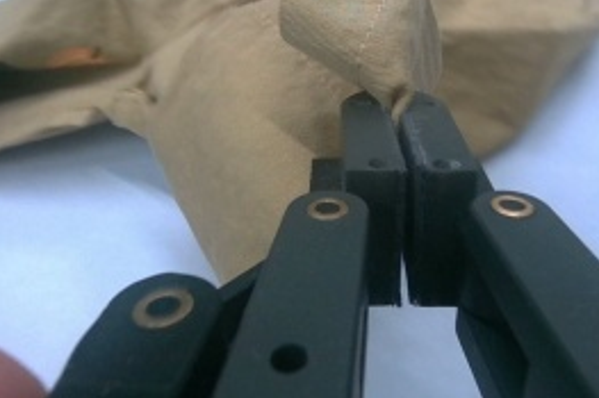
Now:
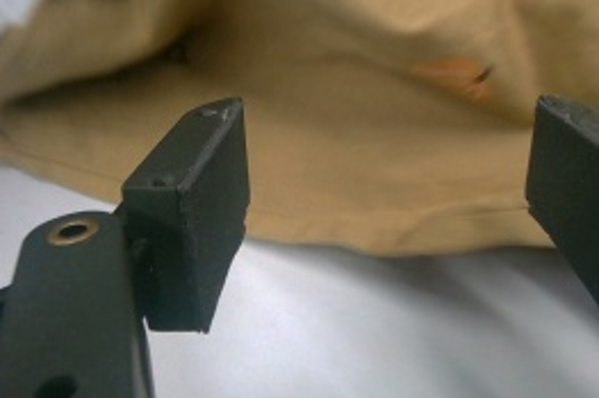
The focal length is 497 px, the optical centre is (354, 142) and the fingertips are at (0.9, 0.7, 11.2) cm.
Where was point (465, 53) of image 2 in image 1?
[75, 43]
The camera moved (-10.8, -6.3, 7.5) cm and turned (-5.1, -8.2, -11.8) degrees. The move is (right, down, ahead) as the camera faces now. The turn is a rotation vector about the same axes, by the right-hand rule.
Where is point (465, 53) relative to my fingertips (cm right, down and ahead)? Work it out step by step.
Same point in image 1: (75, 43)
Lens distortion: small
Corrected for the turn = (75, 43) rotated by (5.1, 8.2, 11.8) degrees = (185, -42)
Disparity in x = 185 - 465 = -280 px
Pixels from centre = 185 - 354 = -169 px
Depth = (focal length * move right - pixels from centre * move ahead) / disparity = (497 * (-10.8) - (-169) * 7.5) / (-280) = (-5367.6 - (-1267.5)) / (-280) = -4100.1 / (-280) = 14.6 cm
Right of the camera = (x - centre x) * depth / focal length = (465 - 354) * 14.6 / 497 = 3.3 cm
Down from the camera = (y - centre y) * depth / focal length = (53 - 142) * 14.6 / 497 = -2.6 cm
Offset = (right, down, depth) - fingertips = (3.3, -2.6, 14.6) - (0.9, 0.7, 11.2) = (2.4, -3.3, 3.4) cm
If I closed now, would that point be between the fingertips? no
